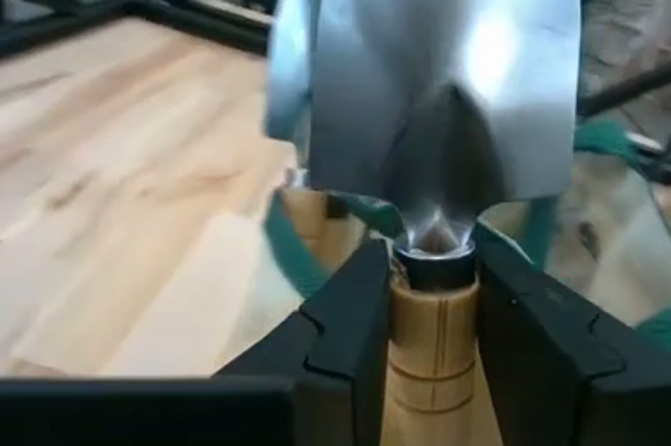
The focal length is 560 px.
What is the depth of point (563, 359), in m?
0.06
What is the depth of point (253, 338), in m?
0.29
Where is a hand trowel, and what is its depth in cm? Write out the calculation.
Position in the image: (443, 48)
Opposite edges: (315, 47), (579, 52)
Size in pixels = √((579 - 315)² + (52 - 47)²) = 264 px
Physical size ≈ 4.6 cm
Depth = focal length × physical size / size in pixels = 560 × 4.6 / 264 = 9.8 cm
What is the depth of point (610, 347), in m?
0.06
